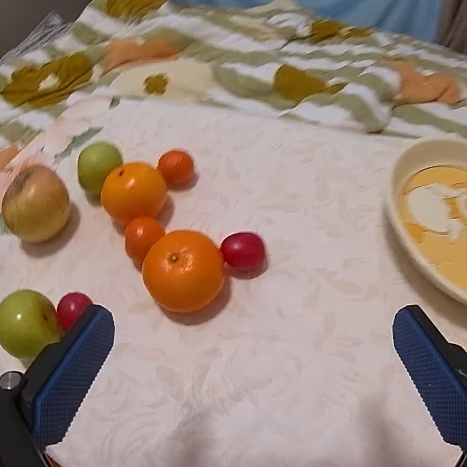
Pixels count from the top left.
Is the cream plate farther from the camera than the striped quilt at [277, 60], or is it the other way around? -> The striped quilt
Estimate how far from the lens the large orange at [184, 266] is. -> About 8.3 inches
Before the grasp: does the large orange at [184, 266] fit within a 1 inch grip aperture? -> No
